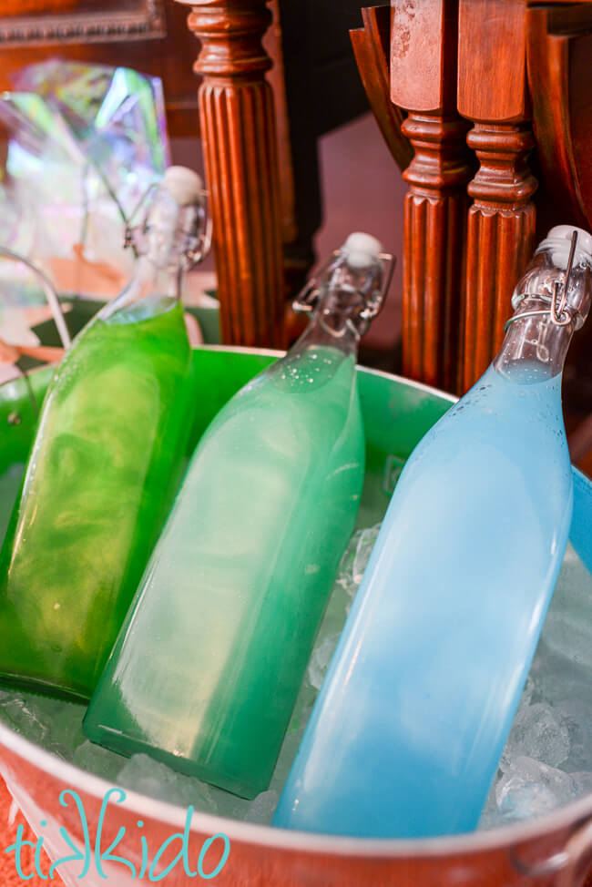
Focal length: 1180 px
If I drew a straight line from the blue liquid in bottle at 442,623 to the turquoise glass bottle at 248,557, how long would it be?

0.109m

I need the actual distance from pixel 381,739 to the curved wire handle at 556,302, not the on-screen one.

0.246m

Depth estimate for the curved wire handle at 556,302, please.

0.611m

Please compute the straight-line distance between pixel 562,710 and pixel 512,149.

0.293m

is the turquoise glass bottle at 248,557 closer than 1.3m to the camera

yes

